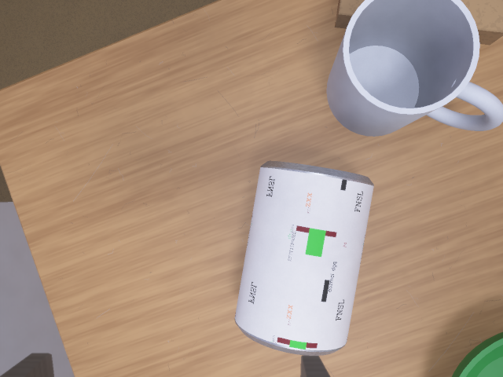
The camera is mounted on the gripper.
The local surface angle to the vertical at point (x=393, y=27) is 0°.
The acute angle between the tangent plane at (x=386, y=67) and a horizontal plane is 0°.
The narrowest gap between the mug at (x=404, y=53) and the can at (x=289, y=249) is 0.03 m.
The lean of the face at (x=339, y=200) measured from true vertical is 67°.
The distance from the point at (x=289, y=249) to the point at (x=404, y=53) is 0.17 m.
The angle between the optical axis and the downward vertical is 5°.
